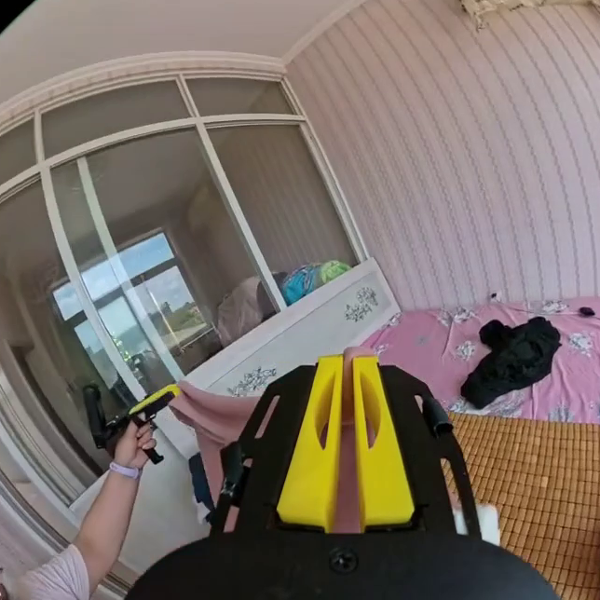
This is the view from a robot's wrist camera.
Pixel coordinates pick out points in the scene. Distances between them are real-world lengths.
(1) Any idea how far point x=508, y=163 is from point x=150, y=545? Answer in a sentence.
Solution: The estimated distance from point x=150, y=545 to point x=508, y=163 is 302 centimeters.
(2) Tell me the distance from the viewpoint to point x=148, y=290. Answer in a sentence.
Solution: From the lens, point x=148, y=290 is about 136 centimeters away.
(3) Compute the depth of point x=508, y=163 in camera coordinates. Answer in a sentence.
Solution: From the lens, point x=508, y=163 is about 116 centimeters away.
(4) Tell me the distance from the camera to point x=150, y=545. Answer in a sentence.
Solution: The distance from the camera to point x=150, y=545 is 91 centimeters.
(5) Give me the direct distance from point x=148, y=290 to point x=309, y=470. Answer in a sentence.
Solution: distance from point x=148, y=290 to point x=309, y=470 is roughly 156 centimeters
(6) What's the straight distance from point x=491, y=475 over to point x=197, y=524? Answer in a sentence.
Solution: In the real scene, point x=491, y=475 and point x=197, y=524 are separated by 152 centimeters, point to point.
